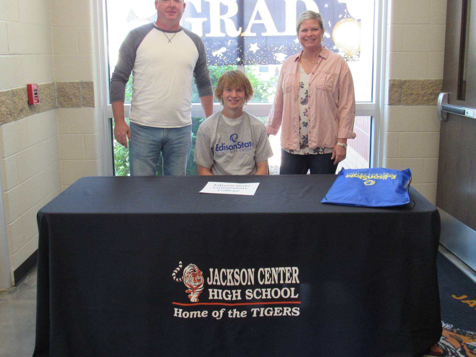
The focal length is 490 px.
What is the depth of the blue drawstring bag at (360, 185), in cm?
193.7
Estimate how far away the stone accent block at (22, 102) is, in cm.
275.4
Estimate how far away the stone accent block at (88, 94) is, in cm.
330.9
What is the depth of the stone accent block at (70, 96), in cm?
330.3
